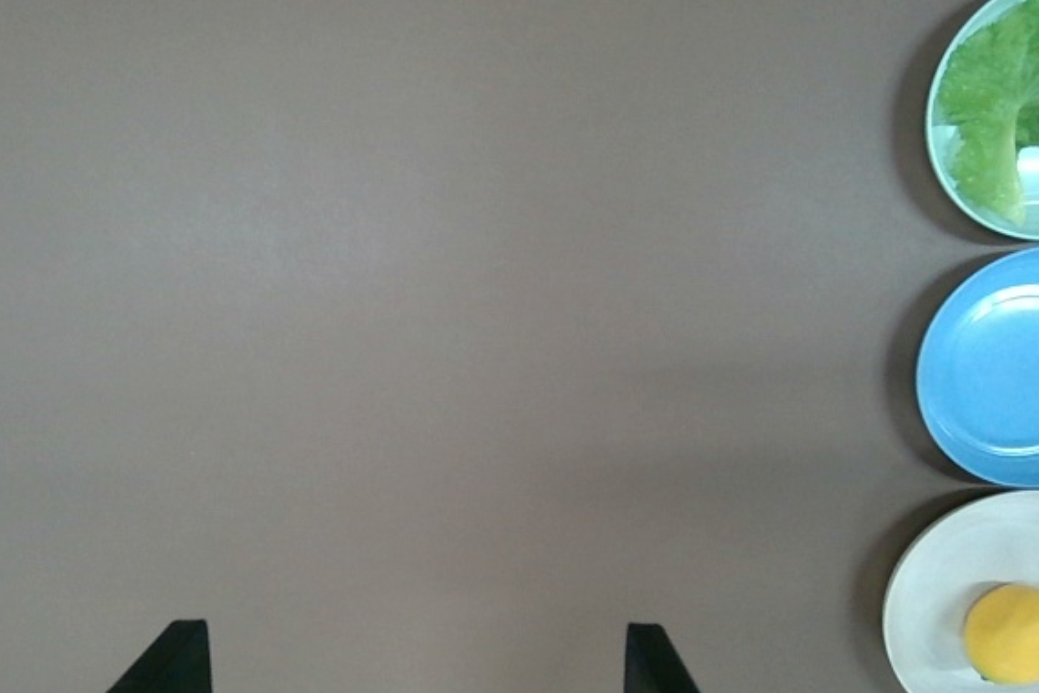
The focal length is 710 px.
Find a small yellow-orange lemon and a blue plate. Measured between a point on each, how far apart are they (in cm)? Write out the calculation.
Small yellow-orange lemon: at (1003, 633), depth ≈ 58.3 cm
Blue plate: at (985, 371), depth ≈ 58.4 cm
Offset across the image ≈ 21.9 cm
Depth offset = 58.4 - 58.3 = 0.1 cm
Total distance = √(offset across the image² + depth offset²) = √(21.9² + 0.1²) = 21.9 cm
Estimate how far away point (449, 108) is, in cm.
58.5
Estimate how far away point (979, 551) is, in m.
0.609
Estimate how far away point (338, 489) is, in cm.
64.3
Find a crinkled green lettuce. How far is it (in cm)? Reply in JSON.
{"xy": [985, 106], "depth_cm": 54.8}
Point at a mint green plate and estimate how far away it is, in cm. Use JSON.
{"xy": [937, 124], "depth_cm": 55.3}
